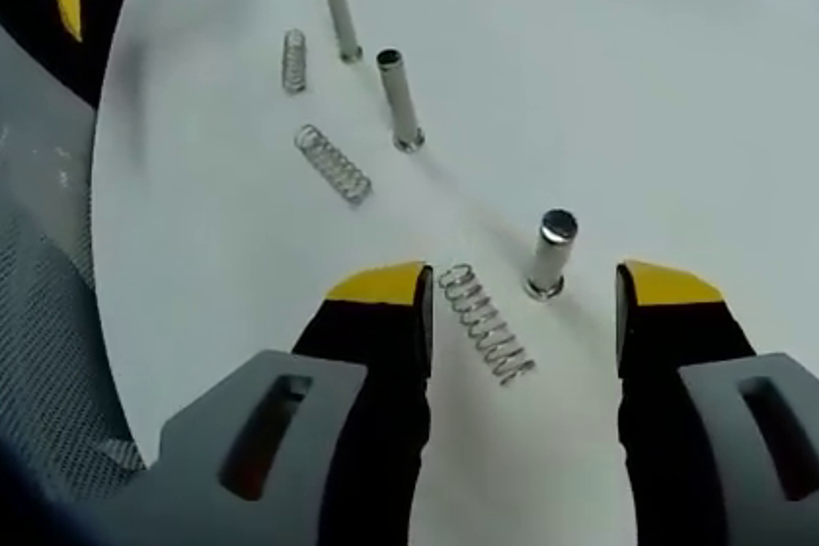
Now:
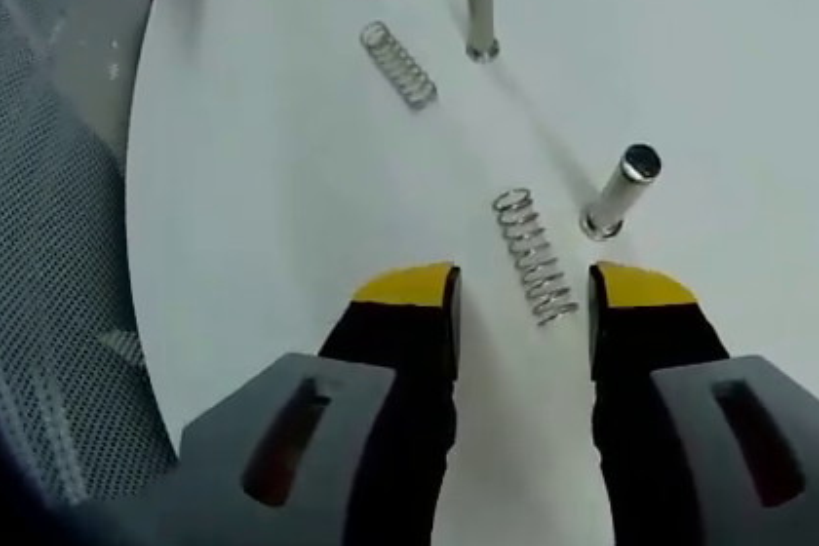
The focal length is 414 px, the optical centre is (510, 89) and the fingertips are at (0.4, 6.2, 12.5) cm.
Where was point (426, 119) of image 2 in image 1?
[364, 213]
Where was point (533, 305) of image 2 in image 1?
[492, 367]
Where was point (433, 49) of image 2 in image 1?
[363, 145]
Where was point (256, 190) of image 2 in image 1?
[218, 293]
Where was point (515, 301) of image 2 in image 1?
[475, 363]
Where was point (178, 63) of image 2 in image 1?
[128, 176]
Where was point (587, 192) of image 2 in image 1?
[524, 258]
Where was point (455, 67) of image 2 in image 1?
[385, 160]
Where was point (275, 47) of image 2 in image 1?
[217, 157]
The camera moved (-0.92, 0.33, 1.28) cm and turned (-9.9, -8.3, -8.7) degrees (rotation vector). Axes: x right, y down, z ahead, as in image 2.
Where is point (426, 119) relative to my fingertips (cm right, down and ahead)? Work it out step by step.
Match in image 1: (364, 213)
Lens distortion: small
Corrected for the turn = (364, 213) rotated by (9.9, 8.3, 8.7) degrees = (421, 118)
Parallax in x = 421 - 426 = -5 px, too small to triangulate
Depth by eye ≈ 18.1 cm
Right of the camera = (x - centre x) * depth / focal length = (426 - 510) * 18.1 / 414 = -3.7 cm
Down from the camera = (y - centre y) * depth / focal length = (119 - 89) * 18.1 / 414 = 1.3 cm
Offset = (right, down, depth) - fingertips = (-3.7, 1.3, 18.1) - (0.4, 6.2, 12.5) = (-4.1, -4.9, 5.6) cm
Is that point where the fingertips would close? no
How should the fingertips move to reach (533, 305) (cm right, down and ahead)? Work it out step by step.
Match in image 1: (492, 367)
Lens distortion: too large to triangulate
Depth by eye ≈ 13.5 cm
Right of the camera ≈ 0.8 cm
Down from the camera ≈ 7.8 cm
Offset = (right, down, depth) - fingertips = (0.8, 7.8, 13.5) - (0.4, 6.2, 12.5) = (0.4, 1.6, 1.0) cm
Is that point where the fingertips would close? maybe
